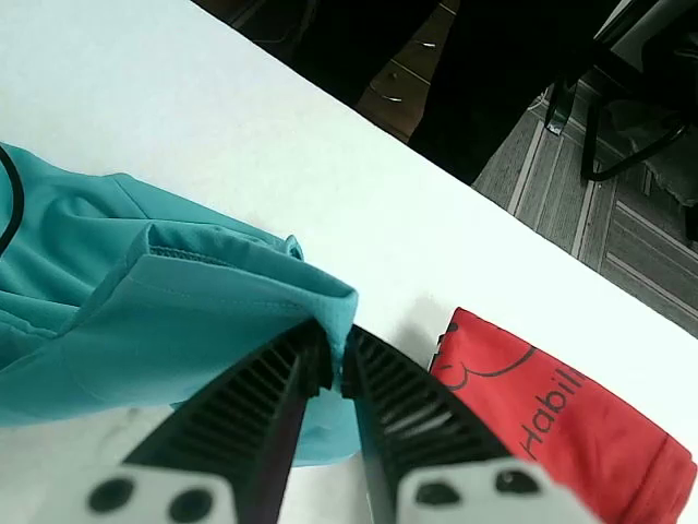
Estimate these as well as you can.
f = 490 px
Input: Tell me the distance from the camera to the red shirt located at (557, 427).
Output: 30.9cm
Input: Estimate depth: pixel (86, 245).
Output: 30.2cm
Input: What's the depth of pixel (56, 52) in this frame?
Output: 36.4cm
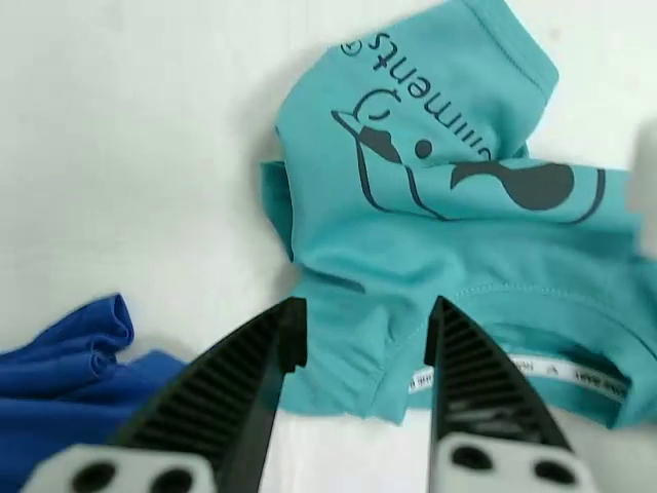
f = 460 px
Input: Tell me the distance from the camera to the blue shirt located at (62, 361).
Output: 25.0cm
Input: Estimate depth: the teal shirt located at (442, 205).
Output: 24.5cm
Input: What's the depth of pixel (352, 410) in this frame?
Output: 26.4cm
